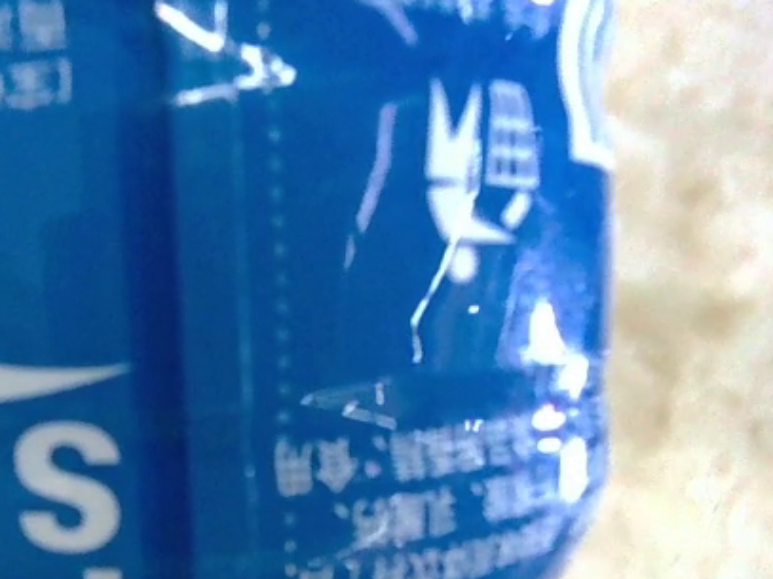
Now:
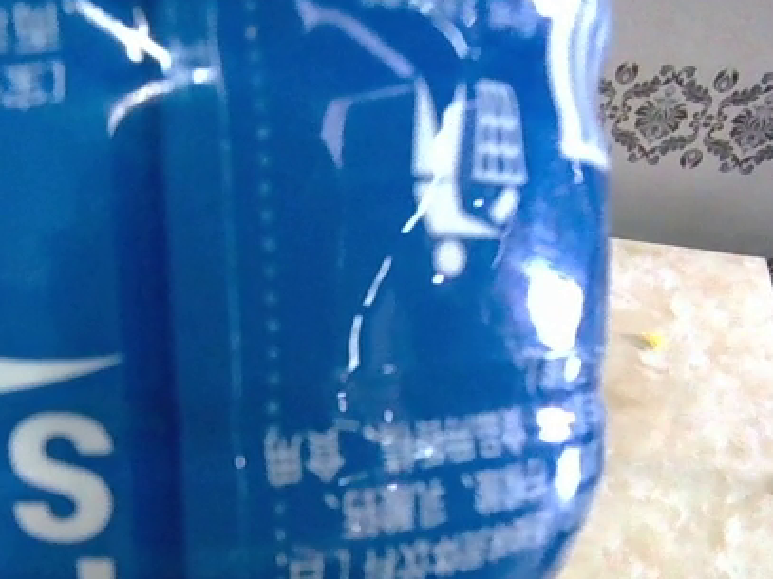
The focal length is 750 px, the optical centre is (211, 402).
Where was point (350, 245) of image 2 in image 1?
moved
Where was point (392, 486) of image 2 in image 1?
moved
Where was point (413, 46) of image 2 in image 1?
moved
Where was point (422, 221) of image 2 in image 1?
moved
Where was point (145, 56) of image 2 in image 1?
moved
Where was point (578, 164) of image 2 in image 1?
moved
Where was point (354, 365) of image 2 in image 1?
moved
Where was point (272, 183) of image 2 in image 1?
moved
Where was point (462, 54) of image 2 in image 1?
moved
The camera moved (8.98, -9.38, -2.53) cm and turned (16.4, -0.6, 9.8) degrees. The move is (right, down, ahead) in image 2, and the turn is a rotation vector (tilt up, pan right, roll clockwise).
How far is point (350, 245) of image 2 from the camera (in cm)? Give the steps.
Same point in image 1: it moved, so can't triangulate
Depth ~ 5.2 cm
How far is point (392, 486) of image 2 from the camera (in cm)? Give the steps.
Same point in image 1: it moved, so can't triangulate
Depth ~ 5.4 cm
